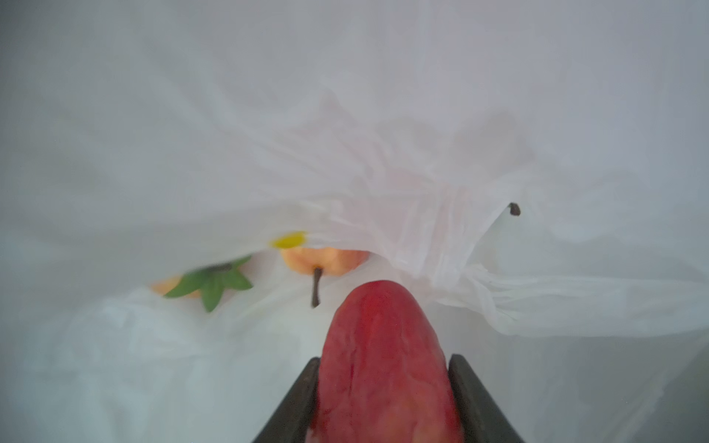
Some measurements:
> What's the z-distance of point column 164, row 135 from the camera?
23.4 cm
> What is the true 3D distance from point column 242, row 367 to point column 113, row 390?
9.7 cm
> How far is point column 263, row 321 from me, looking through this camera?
16.5 cm
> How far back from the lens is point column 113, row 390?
17.0 cm
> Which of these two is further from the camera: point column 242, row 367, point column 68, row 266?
point column 68, row 266
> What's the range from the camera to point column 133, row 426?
16.1 cm
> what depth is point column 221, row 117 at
22.9 cm
